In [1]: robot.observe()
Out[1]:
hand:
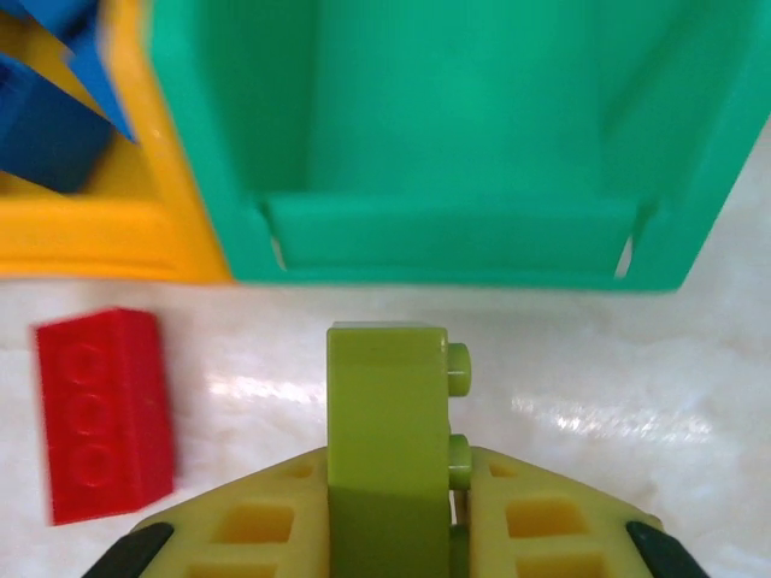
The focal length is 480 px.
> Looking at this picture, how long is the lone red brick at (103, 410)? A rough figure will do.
Around 0.06 m
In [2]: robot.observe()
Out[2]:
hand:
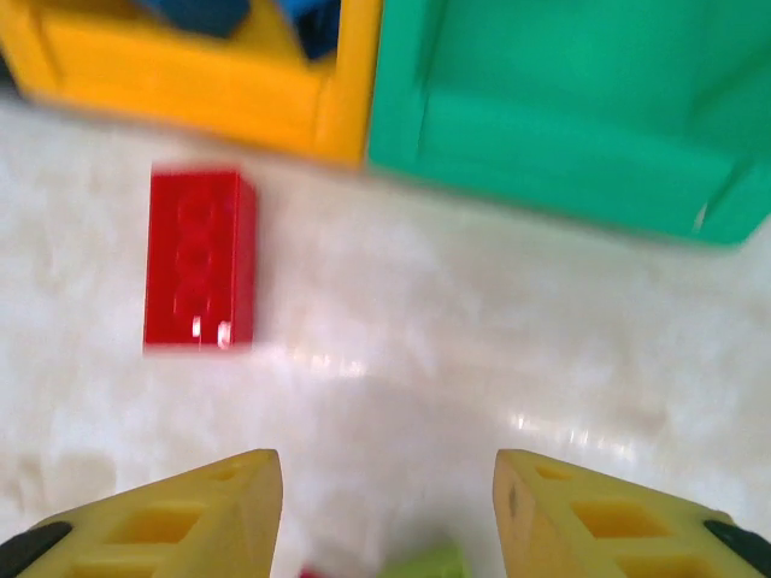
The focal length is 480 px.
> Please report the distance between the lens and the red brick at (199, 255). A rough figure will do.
Around 0.16 m
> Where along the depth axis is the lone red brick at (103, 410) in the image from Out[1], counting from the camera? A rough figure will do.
Around 0.15 m
